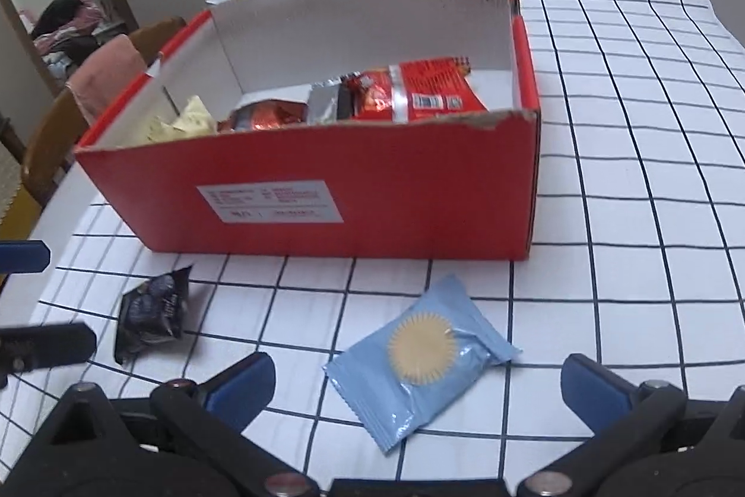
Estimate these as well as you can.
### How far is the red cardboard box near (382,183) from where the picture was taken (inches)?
8 in

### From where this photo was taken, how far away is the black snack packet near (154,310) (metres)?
0.23 m

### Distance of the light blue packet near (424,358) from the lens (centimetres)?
21 cm

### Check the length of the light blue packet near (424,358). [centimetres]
8 cm

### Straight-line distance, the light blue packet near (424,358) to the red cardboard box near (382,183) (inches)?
3 in

